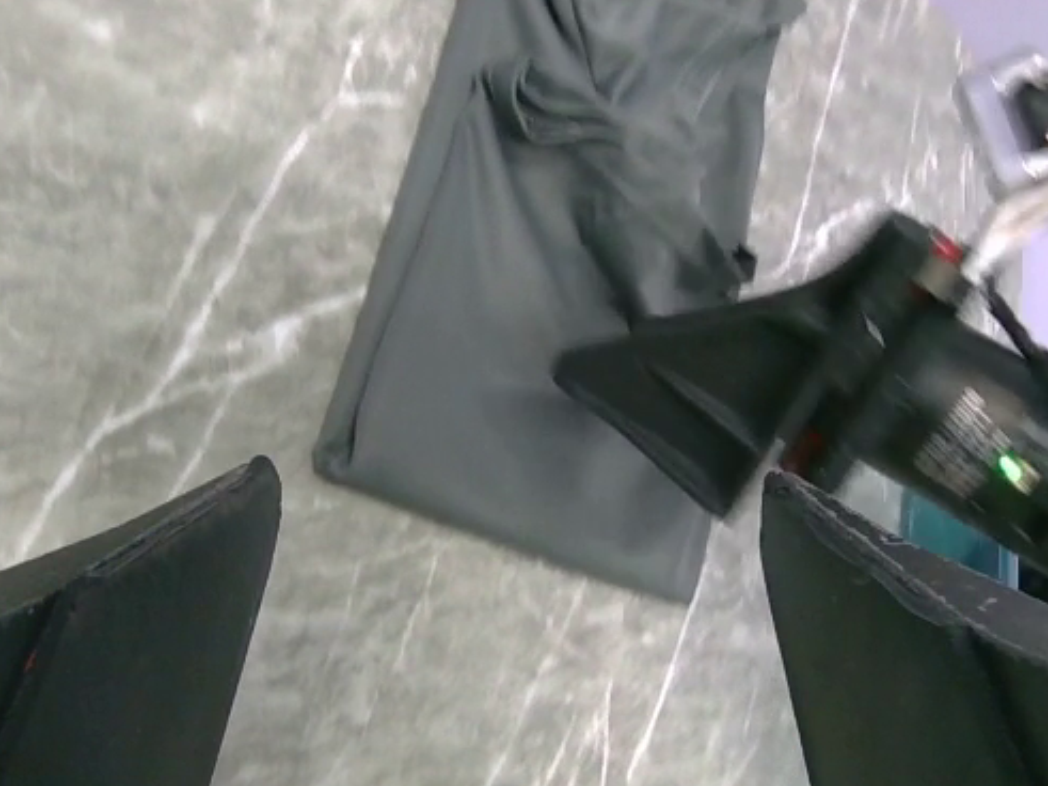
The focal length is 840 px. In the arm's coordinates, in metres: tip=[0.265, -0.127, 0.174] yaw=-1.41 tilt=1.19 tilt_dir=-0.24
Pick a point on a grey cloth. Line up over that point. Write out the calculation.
Grey cloth: at (575, 201)
Going straight down, the gripper lands at: (179, 491)
Offset right in the image ~ 0.167 m
Offset up in the image ~ 0.139 m
Image right, in the arm's axes = (cos(yaw), sin(yaw)) = (cos(-1.41), sin(-1.41)) = (0.160, -0.987)
Image up, in the arm's axes = (-sin(yaw), cos(yaw)) = (0.987, 0.160)
Move = offset right * image right + offset up * image up = 0.167 * (0.160, -0.987) + 0.139 * (0.987, 0.160) = (0.164, -0.143) m
Target = tip + move = (0.265, -0.127) + (0.164, -0.143) = (0.429, -0.270) m
Distance to move = sqrt(0.164**2 + (-0.143)**2) = 0.218 m
Lined up before the move (within 0.02 m)? 0.218 >= 0.02, so no
